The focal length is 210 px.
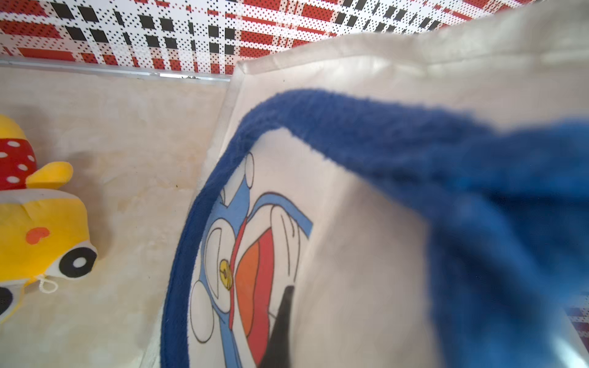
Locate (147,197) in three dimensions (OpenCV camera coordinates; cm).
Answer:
(-22.8, 2.3, 31.4)

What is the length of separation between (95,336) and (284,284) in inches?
11.46

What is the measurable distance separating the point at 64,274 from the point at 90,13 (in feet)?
1.262

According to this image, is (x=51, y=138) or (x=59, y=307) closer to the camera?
(x=59, y=307)

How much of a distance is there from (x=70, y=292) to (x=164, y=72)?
15.33 inches

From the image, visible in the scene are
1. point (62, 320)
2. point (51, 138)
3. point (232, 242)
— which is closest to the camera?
point (232, 242)

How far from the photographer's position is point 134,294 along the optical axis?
26.4 cm

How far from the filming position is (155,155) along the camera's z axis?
0.345 m

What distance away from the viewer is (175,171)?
1.129 feet

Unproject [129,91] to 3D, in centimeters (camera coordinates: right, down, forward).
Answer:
(-30.7, -15.6, 38.0)

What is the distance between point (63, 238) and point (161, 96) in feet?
0.901

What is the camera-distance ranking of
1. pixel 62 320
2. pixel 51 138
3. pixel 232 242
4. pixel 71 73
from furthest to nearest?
1. pixel 71 73
2. pixel 51 138
3. pixel 62 320
4. pixel 232 242

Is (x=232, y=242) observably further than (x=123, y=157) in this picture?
No

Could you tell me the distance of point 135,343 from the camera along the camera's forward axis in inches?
9.69

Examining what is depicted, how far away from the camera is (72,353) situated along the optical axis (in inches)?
8.96

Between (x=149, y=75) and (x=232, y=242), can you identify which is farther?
(x=149, y=75)

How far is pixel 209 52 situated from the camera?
17.64 inches

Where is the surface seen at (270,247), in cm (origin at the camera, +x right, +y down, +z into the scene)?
(-1.4, 3.4, 11.4)

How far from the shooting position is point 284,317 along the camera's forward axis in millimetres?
80

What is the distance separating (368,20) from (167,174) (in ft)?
1.706

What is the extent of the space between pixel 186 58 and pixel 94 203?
0.321 m

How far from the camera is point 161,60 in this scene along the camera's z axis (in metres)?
0.434

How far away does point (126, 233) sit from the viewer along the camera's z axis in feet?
0.941
